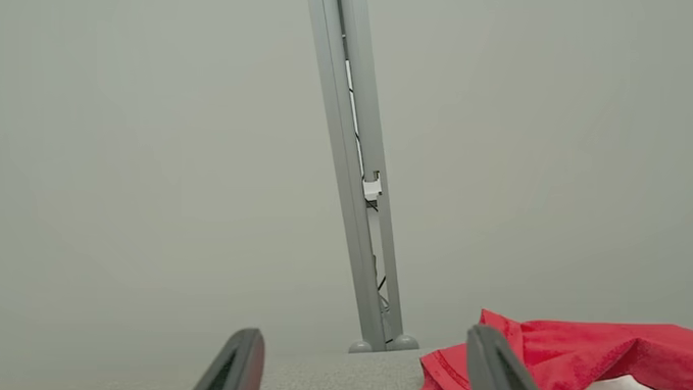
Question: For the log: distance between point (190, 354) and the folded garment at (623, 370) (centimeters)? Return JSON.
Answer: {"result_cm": 68.4}

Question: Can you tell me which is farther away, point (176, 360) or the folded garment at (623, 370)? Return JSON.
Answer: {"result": "point (176, 360)"}

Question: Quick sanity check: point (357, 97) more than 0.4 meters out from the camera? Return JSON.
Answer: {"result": true}

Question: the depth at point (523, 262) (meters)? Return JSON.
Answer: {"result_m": 0.730}

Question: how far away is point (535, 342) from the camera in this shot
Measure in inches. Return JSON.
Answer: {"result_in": 15.5}

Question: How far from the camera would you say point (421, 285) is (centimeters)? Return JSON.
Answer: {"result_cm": 76.0}

